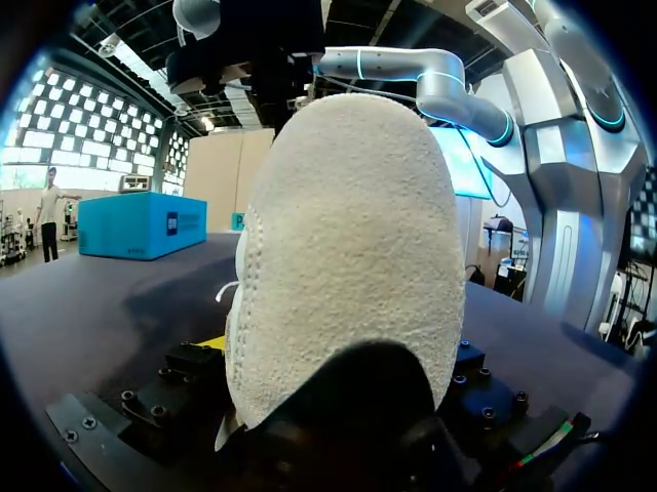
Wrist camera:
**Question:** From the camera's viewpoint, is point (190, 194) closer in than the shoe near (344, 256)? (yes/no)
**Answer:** No.

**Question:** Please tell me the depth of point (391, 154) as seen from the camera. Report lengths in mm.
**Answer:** 52 mm.

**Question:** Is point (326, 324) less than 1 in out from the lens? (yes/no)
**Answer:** No.

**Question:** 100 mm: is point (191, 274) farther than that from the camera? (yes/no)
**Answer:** Yes.

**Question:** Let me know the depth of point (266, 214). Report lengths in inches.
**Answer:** 2.1 in.

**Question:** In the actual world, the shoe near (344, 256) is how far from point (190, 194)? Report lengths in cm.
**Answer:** 290.4 cm.

